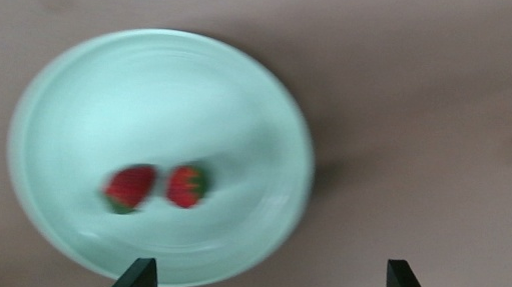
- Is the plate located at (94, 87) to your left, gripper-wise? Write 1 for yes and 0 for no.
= 1
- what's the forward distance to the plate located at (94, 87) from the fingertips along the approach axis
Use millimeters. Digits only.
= 106
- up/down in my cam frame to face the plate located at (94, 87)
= up
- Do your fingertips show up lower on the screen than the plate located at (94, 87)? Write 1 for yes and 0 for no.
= 1
